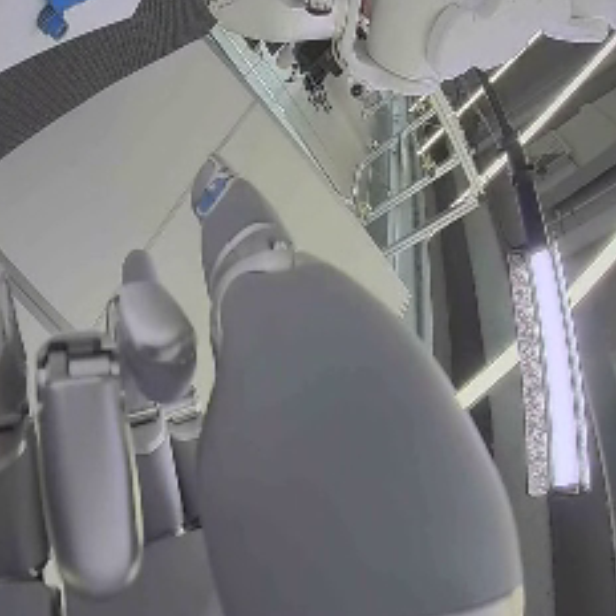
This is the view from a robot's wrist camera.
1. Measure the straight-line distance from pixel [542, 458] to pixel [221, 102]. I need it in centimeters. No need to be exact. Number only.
133
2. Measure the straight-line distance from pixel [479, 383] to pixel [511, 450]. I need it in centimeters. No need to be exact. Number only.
98
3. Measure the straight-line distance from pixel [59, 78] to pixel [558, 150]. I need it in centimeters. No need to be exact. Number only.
458
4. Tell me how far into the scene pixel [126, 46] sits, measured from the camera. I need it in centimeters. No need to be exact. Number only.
41
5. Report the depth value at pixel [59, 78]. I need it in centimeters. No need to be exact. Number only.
31
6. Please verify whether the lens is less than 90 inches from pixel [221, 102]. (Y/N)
Y
